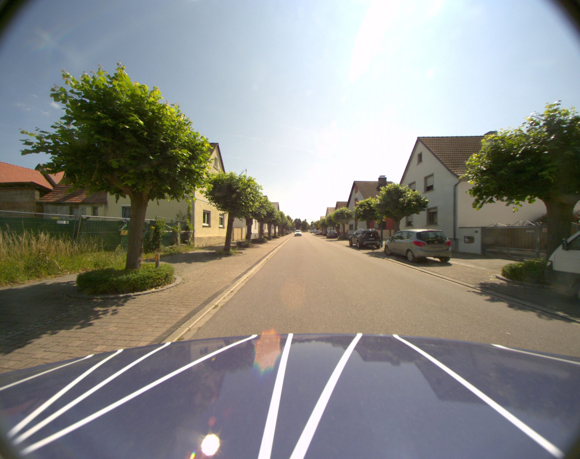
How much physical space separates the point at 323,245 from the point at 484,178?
50.2 feet

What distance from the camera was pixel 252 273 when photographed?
26.7 ft

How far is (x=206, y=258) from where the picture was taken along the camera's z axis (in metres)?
11.1

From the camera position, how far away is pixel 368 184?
35.9 metres

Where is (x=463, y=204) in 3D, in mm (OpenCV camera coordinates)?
(11287, -1797, 13342)

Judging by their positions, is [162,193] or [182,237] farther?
[182,237]

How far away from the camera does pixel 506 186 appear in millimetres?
6312

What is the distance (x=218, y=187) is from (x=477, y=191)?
1161cm

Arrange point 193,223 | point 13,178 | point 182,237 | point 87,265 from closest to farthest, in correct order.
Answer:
point 87,265 < point 182,237 < point 193,223 < point 13,178

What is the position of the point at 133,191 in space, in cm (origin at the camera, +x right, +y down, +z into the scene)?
(-337, -86, 435)

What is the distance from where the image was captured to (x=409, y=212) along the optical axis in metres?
13.4

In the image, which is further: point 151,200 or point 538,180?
point 538,180

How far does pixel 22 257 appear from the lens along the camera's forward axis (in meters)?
5.90

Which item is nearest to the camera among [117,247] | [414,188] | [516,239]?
[117,247]

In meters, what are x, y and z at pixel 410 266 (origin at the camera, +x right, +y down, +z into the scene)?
(5.52, 1.62, 9.44)

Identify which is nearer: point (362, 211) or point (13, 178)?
point (362, 211)

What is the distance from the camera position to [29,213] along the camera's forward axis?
49.6 ft

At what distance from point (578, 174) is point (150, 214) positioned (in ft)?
66.2

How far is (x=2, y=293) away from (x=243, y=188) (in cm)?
914

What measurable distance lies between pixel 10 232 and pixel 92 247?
2179 mm

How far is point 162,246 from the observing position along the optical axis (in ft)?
39.0

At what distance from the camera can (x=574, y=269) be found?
13.4 feet

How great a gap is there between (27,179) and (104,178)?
4065 cm
